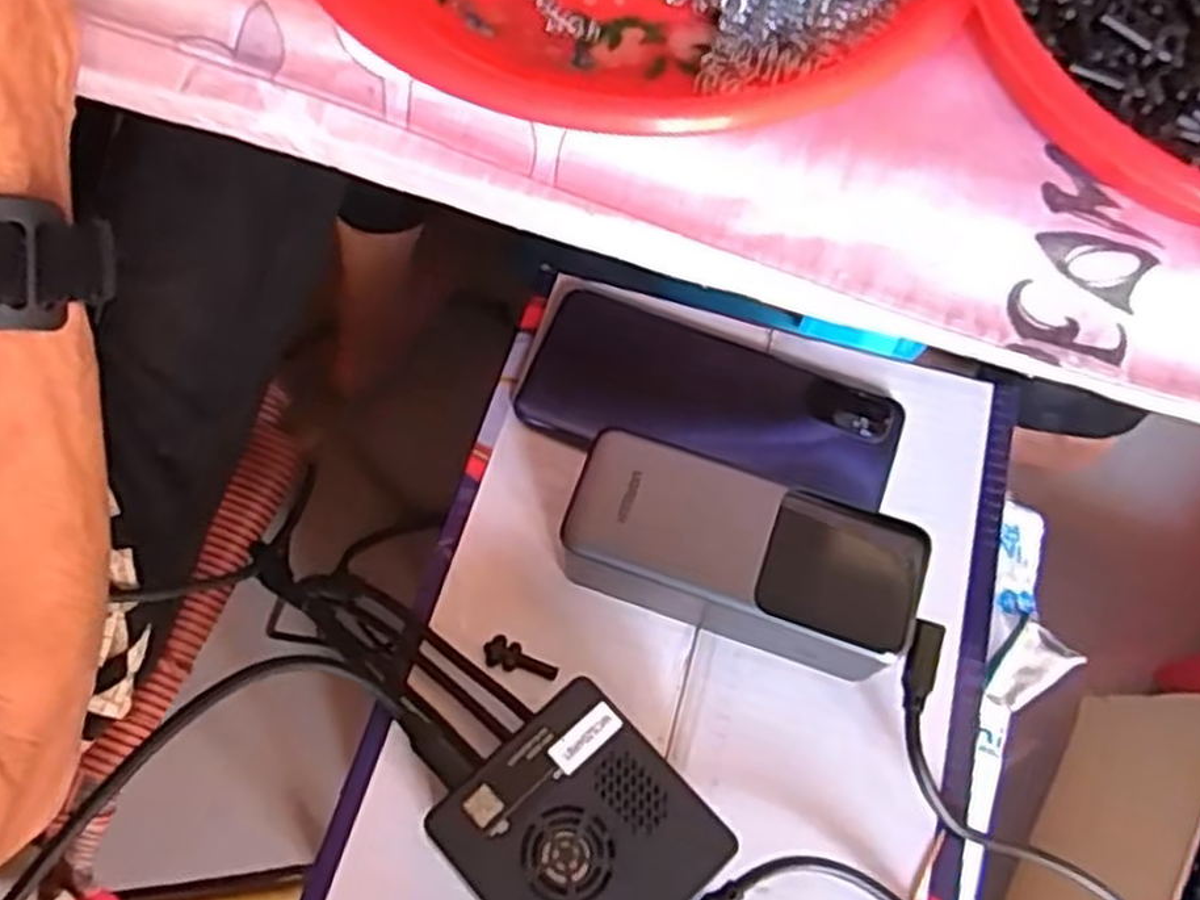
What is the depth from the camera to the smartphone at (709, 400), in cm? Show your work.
Edge pixels: (536, 351), (888, 480)
Actual size across the view ~ 16.6 cm
Size in the image = sqrt((888 - 536)**2 + (480 - 351)**2) = 375 px
Focal length ~ 970 px
Distance = focal length * actual size / size in the image = 970 * 16.6 / 375 = 42.9 cm
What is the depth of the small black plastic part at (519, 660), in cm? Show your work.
Edge pixels: (481, 648), (557, 667)
Actual size across the view ~ 3.1 cm
Size in the image = sqrt((557 - 481)**2 + (667 - 648)**2) = 78 px
Distance = focal length * actual size / size in the image = 970 * 3.1 / 78 = 38.6 cm
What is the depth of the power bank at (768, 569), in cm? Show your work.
Edge pixels: (570, 501), (918, 617)
Actual size across the view ~ 14.2 cm
Size in the image = sqrt((918 - 570)**2 + (617 - 501)**2) = 367 px
Distance = focal length * actual size / size in the image = 970 * 14.2 / 367 = 37.5 cm
